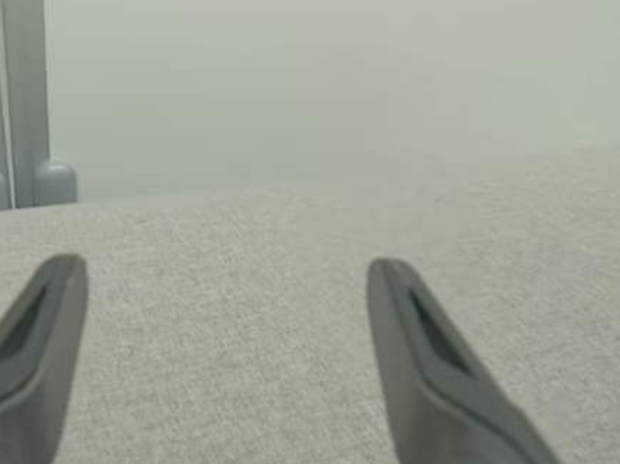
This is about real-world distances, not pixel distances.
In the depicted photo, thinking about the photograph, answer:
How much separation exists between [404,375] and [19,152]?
63.6 cm

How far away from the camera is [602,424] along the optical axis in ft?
0.883

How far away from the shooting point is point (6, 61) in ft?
1.962

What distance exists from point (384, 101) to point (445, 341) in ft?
2.488

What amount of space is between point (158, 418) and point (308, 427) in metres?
0.051

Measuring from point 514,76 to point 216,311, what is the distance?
2.364 ft

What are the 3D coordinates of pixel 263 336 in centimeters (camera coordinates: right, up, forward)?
(-1.9, -4.2, 28.1)

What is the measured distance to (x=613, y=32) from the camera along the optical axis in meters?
0.956

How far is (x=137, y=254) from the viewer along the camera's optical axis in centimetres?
32.4

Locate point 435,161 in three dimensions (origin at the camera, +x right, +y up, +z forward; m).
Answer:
(0.154, 0.090, 0.920)

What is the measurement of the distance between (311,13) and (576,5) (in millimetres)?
365

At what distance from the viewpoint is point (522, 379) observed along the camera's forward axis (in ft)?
0.932

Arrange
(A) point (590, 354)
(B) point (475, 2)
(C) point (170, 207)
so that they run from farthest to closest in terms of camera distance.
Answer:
1. (B) point (475, 2)
2. (C) point (170, 207)
3. (A) point (590, 354)

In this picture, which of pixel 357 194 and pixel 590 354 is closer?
pixel 590 354

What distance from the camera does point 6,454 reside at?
0.071 metres

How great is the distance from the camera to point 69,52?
62.1 centimetres

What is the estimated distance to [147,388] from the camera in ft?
0.801

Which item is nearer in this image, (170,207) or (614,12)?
(170,207)

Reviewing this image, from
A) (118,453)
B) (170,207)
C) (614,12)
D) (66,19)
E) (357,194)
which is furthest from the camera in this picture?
(614,12)

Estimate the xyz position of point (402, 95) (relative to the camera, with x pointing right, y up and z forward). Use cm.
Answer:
(10.4, 15.9, 83.9)

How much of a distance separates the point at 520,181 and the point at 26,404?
43.2 centimetres

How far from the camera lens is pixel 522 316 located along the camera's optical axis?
321 mm

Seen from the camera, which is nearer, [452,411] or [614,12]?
[452,411]
